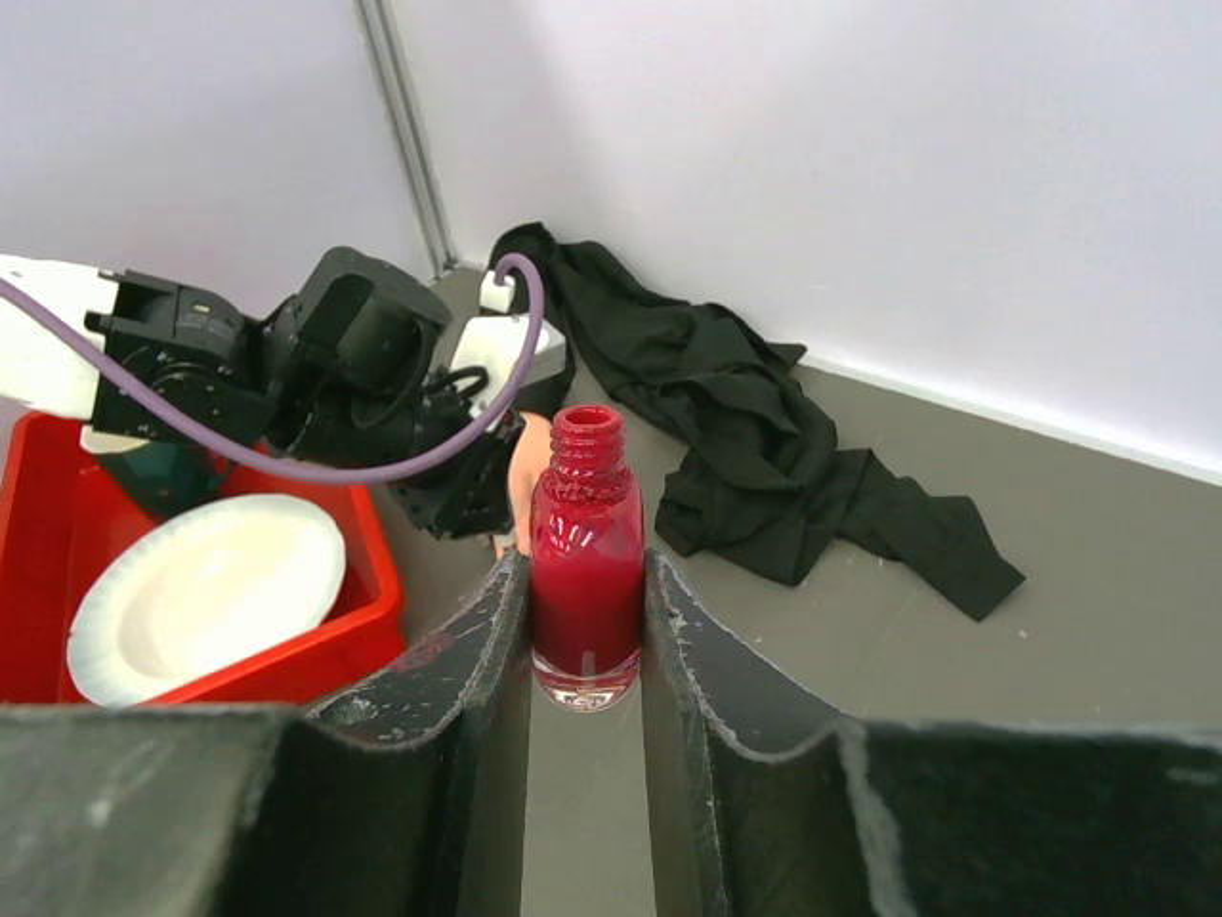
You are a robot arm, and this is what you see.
Looking at the picture, what's the actual width of the bottle at pixel 587,516? Answer in millimeters. A rough figure will do.
Somewhere near 19 mm.
What's the depth of the red tray at pixel 69,520 in this frame? Answer in millimeters. A rough figure will do.
The depth is 714 mm.
Please, the length of the bottle at pixel 587,516? Answer in millimeters. A rough figure will do.
Around 55 mm, longest side.
